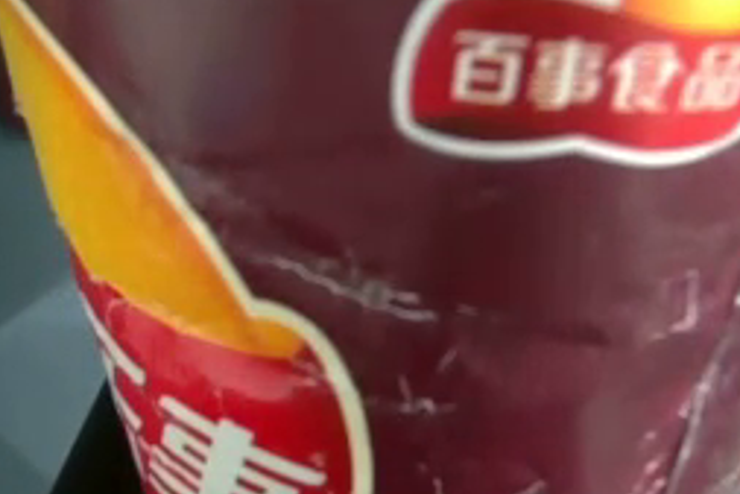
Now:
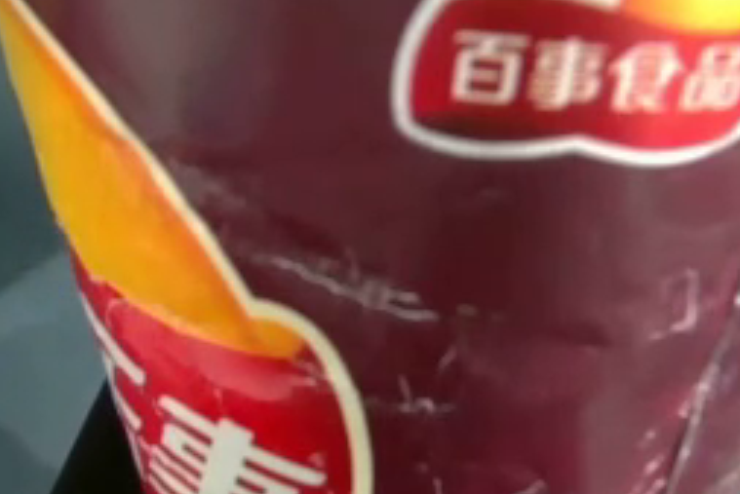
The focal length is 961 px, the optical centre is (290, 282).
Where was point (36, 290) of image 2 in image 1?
[23, 323]
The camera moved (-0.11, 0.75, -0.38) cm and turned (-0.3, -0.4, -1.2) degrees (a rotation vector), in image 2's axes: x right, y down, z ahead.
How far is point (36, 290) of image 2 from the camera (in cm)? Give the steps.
Same point in image 1: (23, 323)
Lens distortion: small
Corrected for the turn = (23, 323) rotated by (0.3, 0.4, 1.2) degrees = (30, 312)
Parallax in y = 312 - 290 = 22 px
Pixels from centre = 312 - 282 = 30 px
Depth = (focal length · move down - pixels from centre · move ahead) / parallax = (961 · 0.75 - 30 · (-0.38)) / 22 = (720.75 - (-11.4)) / 22 = 732.15 / 22 = 33.3 cm
